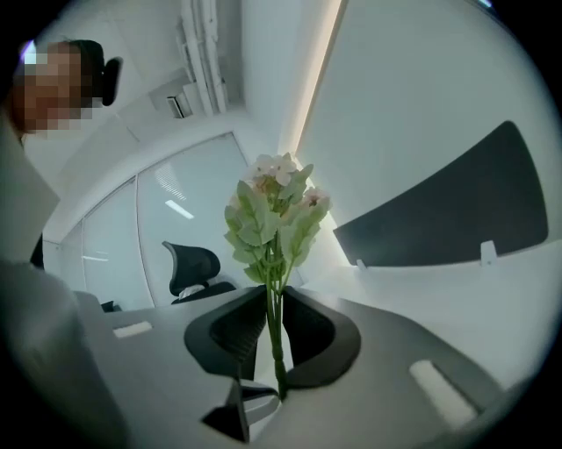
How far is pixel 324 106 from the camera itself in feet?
1.790

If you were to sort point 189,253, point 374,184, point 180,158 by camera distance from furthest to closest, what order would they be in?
point 180,158
point 374,184
point 189,253

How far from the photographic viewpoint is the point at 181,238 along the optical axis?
2.762ft

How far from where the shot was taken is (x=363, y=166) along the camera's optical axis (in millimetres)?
523

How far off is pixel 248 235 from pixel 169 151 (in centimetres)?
163.5

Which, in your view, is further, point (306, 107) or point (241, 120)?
point (241, 120)

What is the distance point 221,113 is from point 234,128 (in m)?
0.379

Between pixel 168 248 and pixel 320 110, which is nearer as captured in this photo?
pixel 168 248

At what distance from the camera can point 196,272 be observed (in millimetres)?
421

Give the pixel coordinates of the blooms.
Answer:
(274,206)

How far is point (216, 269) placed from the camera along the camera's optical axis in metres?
0.575

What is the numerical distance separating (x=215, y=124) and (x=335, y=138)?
1.299 m

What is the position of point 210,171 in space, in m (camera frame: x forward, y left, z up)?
(1.026, 0.602, 0.429)

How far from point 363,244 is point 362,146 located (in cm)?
43.0

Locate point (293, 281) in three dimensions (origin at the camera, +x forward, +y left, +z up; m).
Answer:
(0.846, -0.090, -0.411)

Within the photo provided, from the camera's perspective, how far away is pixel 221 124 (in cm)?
117.6

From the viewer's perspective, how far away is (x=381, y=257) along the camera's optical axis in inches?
17.20

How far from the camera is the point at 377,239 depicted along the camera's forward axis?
0.431 m

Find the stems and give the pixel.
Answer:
(274,320)
